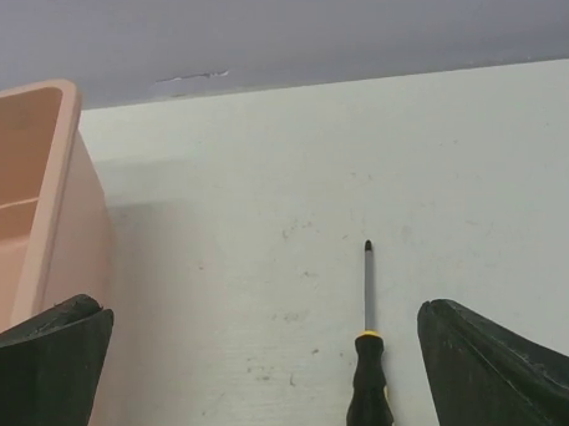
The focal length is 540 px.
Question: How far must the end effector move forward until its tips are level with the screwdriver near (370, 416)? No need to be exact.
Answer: In the pointing direction, the distance still to close between the jaws and the screwdriver is 2 inches.

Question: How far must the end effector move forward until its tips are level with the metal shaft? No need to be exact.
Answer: In the pointing direction, the distance still to close between the jaws and the metal shaft is 7 inches.

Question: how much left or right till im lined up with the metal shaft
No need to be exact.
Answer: The side offset from the fingertips to the metal shaft works out to 3 inches right.

